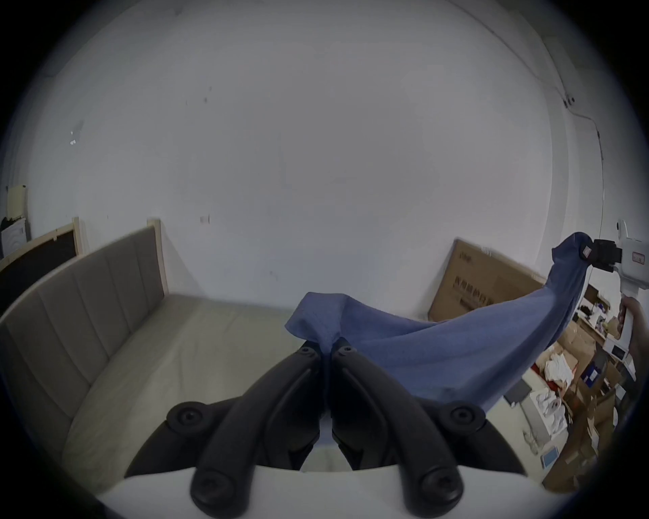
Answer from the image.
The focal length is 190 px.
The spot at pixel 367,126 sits 25.8 in from the camera.
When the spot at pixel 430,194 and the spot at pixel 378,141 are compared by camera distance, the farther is the spot at pixel 430,194.
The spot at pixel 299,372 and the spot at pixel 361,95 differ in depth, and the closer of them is the spot at pixel 299,372.
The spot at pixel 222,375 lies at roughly 18.8 in from the camera.
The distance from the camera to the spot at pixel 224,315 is 29.7 in.
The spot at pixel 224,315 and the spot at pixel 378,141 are 39.3 in apart.
